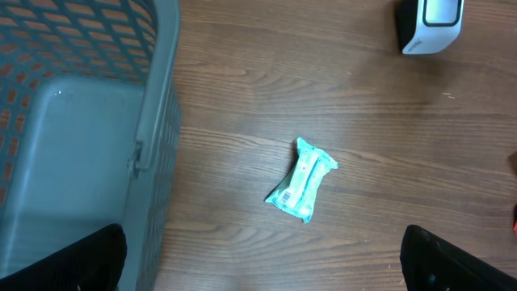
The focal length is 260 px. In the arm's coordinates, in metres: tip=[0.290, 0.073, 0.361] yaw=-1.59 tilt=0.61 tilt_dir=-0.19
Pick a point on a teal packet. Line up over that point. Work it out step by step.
Teal packet: pixel (293, 195)
Spot straight below the gripper: (234, 196)
Gap right in the image ≈ 0.099 m
Gap up in the image ≈ 0.004 m
Image right, in the arm's axes = (cos(yaw), sin(yaw)) = (cos(-1.59), sin(-1.59)) = (-0.019, -1.000)
Image up, in the arm's axes = (-sin(yaw), cos(yaw)) = (1.000, -0.019)
Move = gap right × image right + gap up × image up = 0.099 × (-0.019, -1.000) + 0.004 × (1.000, -0.019) = (0.002, -0.099) m
Target = tip + move = (0.290, 0.073) + (0.002, -0.099) = (0.292, -0.026) m
Length of the move = √(0.002² + (-0.099)²) = 0.099 m
Lined up to begin with (within 0.02 m)? 0.099 ≥ 0.02, so no
